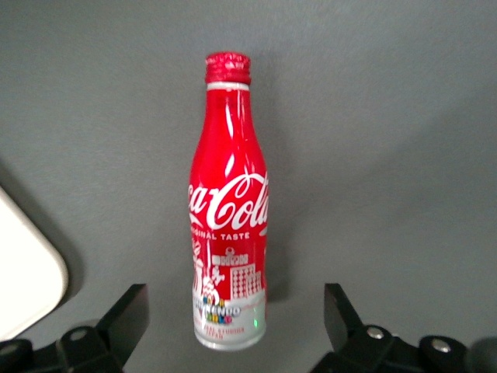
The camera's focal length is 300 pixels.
Let's figure out how wide the bottle at (228,210) is.

Approx. 4.9 centimeters.

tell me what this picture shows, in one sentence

a red coca-cola bottle lies on a grey surface between two black gripper fingers, with the rounded corner of a white object at the left edge.

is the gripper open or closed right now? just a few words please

it's open

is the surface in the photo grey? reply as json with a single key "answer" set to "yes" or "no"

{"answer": "yes"}

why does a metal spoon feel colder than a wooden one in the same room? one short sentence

metal conducts heat away from your hand faster than wood does.

Okay, the thing at (27,272) versus the bottle at (228,210): which one's closer to the camera?

The bottle.

